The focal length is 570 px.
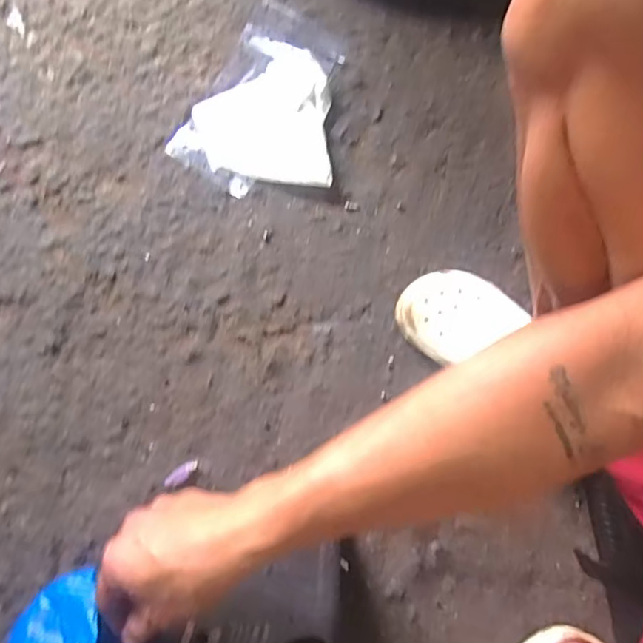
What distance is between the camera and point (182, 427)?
66.2 cm

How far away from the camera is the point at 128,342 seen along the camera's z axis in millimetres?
691

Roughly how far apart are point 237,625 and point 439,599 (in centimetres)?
26.8

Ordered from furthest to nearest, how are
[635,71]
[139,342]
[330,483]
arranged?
[139,342] → [330,483] → [635,71]

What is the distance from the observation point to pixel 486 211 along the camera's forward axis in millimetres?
720

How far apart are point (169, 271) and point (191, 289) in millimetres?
35

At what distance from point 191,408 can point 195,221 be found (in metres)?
0.231

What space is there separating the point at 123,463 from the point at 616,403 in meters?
0.533

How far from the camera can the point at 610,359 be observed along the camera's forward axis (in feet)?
0.950

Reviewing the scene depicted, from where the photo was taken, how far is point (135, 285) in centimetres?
70.4

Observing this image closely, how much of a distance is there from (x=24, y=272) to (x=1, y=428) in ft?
0.608

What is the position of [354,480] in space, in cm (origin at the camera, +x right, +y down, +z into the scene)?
(1.9, 9.1, 33.1)

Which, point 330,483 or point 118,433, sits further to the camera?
point 118,433

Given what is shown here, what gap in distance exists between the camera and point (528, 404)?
0.986 feet

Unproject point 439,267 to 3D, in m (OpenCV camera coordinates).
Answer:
(0.143, -0.066, 0.694)

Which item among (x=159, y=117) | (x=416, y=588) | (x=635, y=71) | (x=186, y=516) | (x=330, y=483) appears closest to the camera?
(x=635, y=71)

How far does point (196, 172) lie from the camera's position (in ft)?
2.397

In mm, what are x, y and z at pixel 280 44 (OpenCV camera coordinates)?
(-54, -370, 759)

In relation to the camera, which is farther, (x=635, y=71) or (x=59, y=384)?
(x=59, y=384)

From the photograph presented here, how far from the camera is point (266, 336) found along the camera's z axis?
687mm

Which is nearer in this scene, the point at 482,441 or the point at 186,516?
the point at 482,441

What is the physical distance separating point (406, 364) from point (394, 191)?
22.2cm

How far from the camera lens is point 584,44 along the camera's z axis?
268mm
